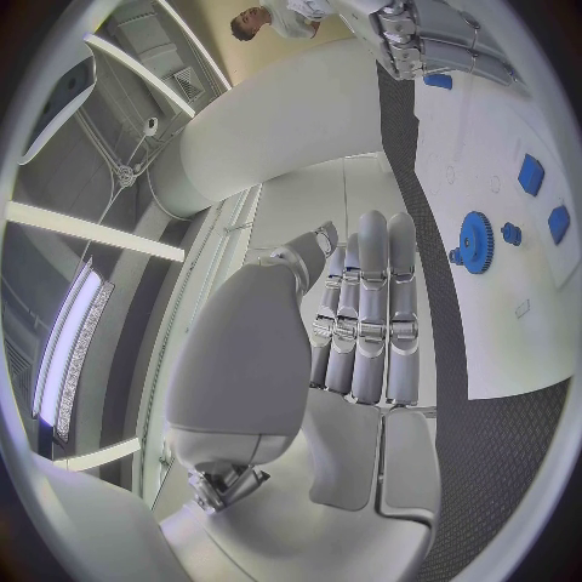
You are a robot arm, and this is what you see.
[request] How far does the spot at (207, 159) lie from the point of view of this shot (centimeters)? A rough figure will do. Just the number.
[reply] 97
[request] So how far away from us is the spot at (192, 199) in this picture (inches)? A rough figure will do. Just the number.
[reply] 50
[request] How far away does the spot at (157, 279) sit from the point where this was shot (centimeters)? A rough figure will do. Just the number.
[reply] 126
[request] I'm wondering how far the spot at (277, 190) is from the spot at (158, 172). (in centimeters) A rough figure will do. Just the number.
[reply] 118
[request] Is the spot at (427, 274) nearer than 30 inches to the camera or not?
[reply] Yes
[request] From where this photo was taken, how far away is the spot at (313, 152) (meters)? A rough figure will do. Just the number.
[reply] 0.83
